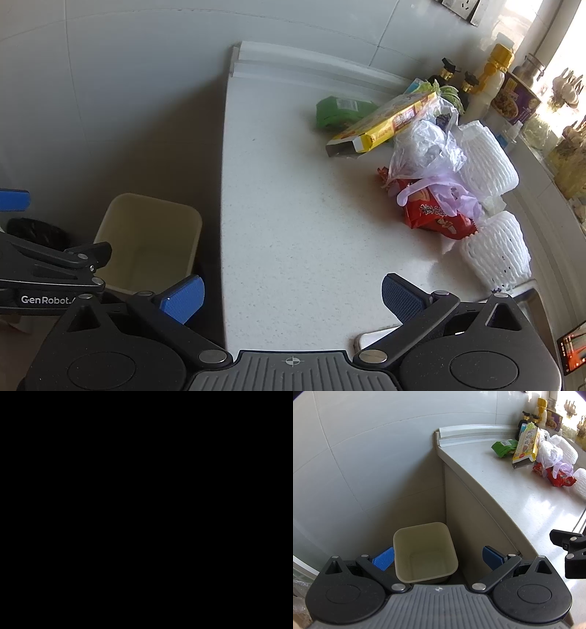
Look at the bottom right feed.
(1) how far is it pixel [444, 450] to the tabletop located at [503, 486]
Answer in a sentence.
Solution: I'd say 21.4 centimeters.
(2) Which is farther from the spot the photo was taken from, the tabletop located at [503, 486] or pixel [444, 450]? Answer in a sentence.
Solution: I think pixel [444, 450].
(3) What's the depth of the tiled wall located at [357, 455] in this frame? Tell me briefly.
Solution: Roughly 31.4 centimeters.
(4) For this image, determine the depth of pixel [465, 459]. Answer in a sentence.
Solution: It's roughly 33.2 centimeters from the lens.
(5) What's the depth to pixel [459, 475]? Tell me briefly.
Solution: Looks like 33.6 centimeters.
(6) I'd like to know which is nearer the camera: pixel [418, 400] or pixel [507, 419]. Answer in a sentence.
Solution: Pixel [418, 400] is nearer.
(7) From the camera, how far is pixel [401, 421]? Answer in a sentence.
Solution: It's 30.9 centimeters away.
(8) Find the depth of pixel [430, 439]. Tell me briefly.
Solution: Close to 39.0 centimeters.
